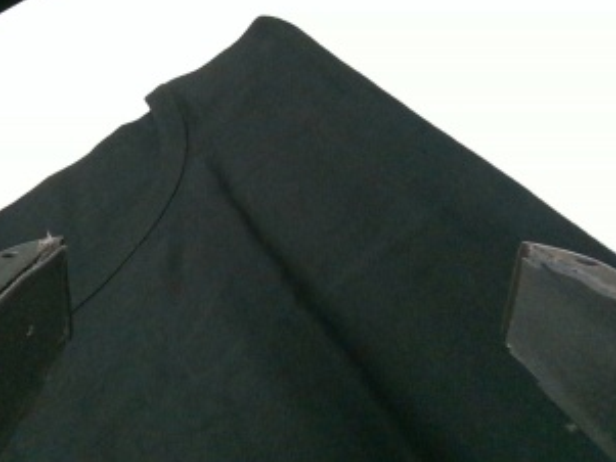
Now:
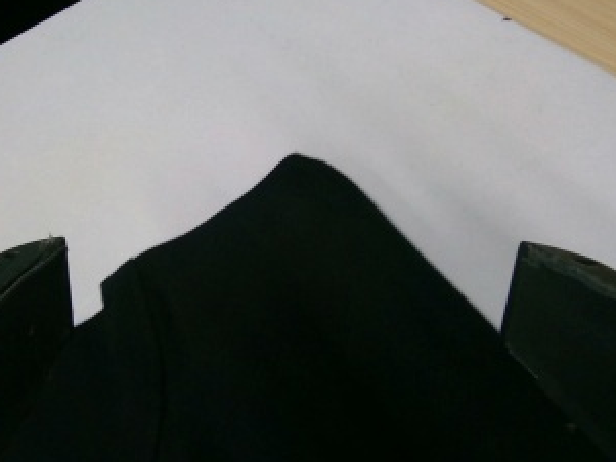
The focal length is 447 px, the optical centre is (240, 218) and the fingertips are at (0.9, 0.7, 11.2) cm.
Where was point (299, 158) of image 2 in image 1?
[269, 19]
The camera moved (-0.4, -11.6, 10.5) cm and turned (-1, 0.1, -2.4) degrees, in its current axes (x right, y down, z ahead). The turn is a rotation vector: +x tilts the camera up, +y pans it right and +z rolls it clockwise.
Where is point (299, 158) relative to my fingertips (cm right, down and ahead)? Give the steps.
Same point in image 1: (269, 19)
Lens distortion: small
With the camera's turn undone = (269, 19) rotated by (1, -0.1, 2.4) degrees = (277, 11)
Parallax in y = 11 - 158 = -147 px
Pixels from centre = 11 - 218 = -207 px
Depth = (focal length * move down - pixels from centre * move ahead) / parallax = (447 * (-11.6) - (-207) * 10.5) / (-147) = (-5185.2 - (-2173.5)) / (-147) = -3011.7 / (-147) = 20.5 cm
Right of the camera = (x - centre x) * depth / focal length = (299 - 240) * 20.5 / 447 = 2.7 cm
Down from the camera = (y - centre y) * depth / focal length = (158 - 218) * 20.5 / 447 = -2.8 cm
Offset = (right, down, depth) - fingertips = (2.7, -2.8, 20.5) - (0.9, 0.7, 11.2) = (1.8, -3.5, 9.3) cm
Would the fingertips close on that exact spot? no
